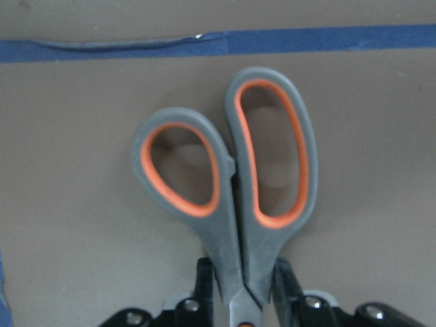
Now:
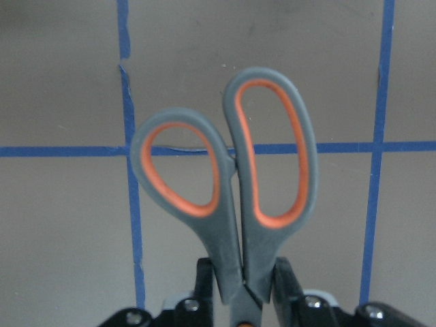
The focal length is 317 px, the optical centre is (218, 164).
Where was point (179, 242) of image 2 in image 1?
[79, 249]
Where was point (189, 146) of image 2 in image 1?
[82, 38]
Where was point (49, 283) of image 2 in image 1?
out of view
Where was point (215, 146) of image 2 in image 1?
moved
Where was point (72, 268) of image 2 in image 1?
out of view
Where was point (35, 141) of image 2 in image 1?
out of view
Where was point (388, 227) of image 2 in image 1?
out of view
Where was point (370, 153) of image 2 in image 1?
out of view
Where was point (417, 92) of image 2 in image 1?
out of view
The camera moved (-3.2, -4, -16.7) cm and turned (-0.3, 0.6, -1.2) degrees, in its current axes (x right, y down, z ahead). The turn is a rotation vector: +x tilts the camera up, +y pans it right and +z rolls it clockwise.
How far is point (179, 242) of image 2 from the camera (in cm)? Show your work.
In image 1: (79, 249)
Lens distortion: small
Without the rotation = (79, 249) rotated by (0.3, -0.6, 1.2) degrees = (73, 245)
Parallax in x = 73 − 179 = -106 px
Pixels from centre = 73 − 218 = -145 px
Depth = (focal length × move right − pixels from centre × move ahead) / parallax = (317 × (-3.2) − (-145) × (-16.7)) / (-106) = (-1014.4 − 2421.5) / (-106) = -3435.9 / (-106) = 32.4 cm
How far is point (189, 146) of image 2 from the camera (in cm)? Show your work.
In image 1: (82, 38)
Lens distortion: small
Without the rotation = (82, 38) rotated by (0.3, -0.6, 1.2) degrees = (80, 33)
Parallax in y = 33 − 146 = -113 px
Pixels from centre = 33 − 164 = -131 px
Depth = (focal length × move down − pixels from centre × move ahead) / parallax = (317 × (-4) − (-131) × (-16.7)) / (-113) = (-1268 − 2187.7) / (-113) = -3455.7 / (-113) = 30.6 cm
